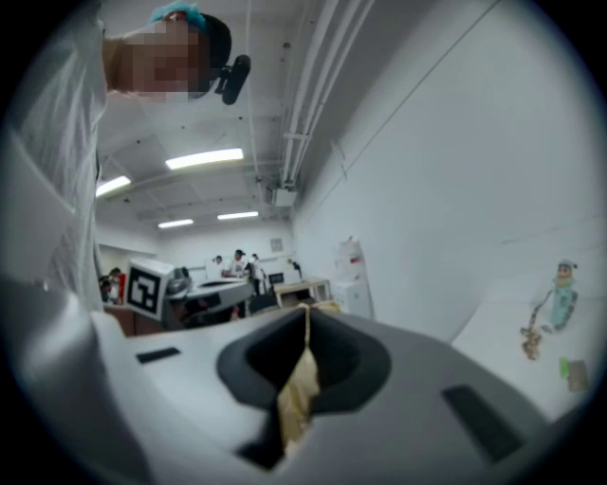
**Please tell me the depth of pixel [307, 135] as seen from the camera. Use m. Number only.**
1.62

**quick q: pixel [176, 258] farther from cam than pixel [392, 230]? (yes/no)**
Yes

**Depth to pixel [303, 228], please. Use m. Number only.**
3.91

**Would you say pixel [254, 198] sits under 10 meters away from the camera? (yes/no)**
Yes

**Determine the distance from pixel [303, 228] to pixel [248, 224]. Use m. Number only.**
2.55

**Can you see whether pixel [422, 267] or pixel [248, 224] is farther from the camera?**
pixel [248, 224]

